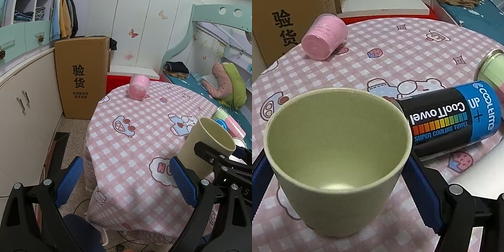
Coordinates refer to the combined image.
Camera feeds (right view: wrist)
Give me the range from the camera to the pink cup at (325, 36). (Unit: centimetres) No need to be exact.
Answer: The depth is 29 centimetres.
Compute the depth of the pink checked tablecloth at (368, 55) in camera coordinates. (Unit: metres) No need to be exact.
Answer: 0.33 metres, roughly.
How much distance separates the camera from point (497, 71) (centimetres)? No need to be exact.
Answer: Estimated at 22 centimetres.
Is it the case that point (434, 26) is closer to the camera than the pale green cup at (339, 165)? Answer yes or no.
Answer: no
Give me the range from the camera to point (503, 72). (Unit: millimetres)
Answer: 210 millimetres from the camera.
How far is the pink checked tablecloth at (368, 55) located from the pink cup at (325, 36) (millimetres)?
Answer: Somewhere around 83 millimetres.
